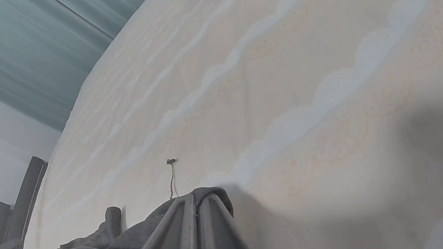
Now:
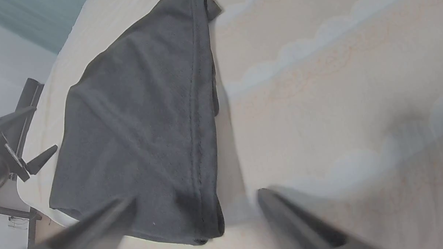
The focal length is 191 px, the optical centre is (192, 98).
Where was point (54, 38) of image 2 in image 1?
[57, 116]
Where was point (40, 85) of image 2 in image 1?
[45, 164]
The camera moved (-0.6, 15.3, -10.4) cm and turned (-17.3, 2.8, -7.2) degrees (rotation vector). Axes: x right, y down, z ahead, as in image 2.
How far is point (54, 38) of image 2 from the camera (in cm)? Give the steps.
Same point in image 1: (57, 116)
Lens distortion: too large to triangulate
Depth by eye ≈ 195.7 cm
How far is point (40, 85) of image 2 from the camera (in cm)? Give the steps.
Same point in image 1: (45, 164)
Lens distortion: too large to triangulate
Depth by eye ≈ 197.8 cm
